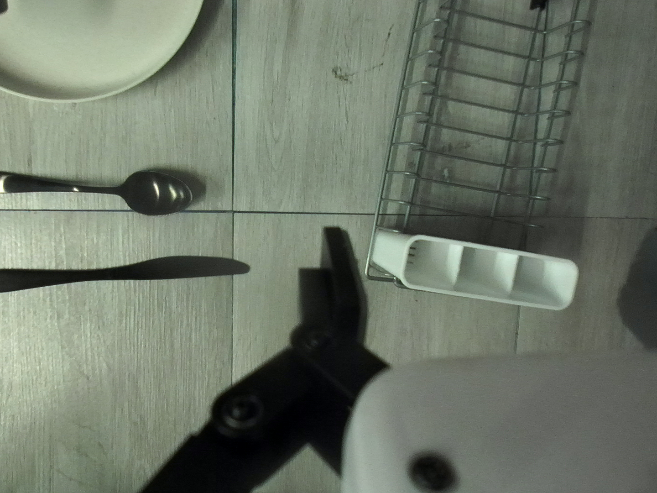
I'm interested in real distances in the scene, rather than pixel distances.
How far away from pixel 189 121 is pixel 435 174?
0.803ft

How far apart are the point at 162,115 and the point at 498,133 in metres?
0.330

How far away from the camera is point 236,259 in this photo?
471mm

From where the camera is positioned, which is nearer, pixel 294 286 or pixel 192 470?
pixel 192 470

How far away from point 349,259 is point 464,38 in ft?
1.416

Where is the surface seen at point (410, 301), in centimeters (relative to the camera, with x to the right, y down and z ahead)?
(8.4, 5.6, 51.8)

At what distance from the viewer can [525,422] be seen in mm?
75

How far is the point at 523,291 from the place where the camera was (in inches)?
17.36

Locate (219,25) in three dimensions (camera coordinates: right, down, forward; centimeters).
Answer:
(-9.8, -19.9, 43.5)

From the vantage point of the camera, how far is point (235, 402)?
9.6 centimetres

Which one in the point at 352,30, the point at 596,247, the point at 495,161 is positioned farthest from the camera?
the point at 596,247

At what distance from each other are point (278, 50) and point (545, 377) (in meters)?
0.428

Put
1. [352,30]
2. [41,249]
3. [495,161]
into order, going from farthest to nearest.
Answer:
[495,161] → [352,30] → [41,249]

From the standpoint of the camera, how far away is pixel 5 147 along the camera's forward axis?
16.09 inches

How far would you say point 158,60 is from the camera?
1.388 ft

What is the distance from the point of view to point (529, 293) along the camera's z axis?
0.442m

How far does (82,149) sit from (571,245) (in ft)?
1.649

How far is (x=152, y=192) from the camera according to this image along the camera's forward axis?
431 millimetres

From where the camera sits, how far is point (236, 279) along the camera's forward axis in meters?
0.474

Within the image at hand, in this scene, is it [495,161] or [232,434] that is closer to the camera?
[232,434]

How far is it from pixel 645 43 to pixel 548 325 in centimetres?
30.8

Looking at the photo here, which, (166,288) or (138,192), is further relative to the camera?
(166,288)

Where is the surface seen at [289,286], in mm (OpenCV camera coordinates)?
(-39, 40, 487)
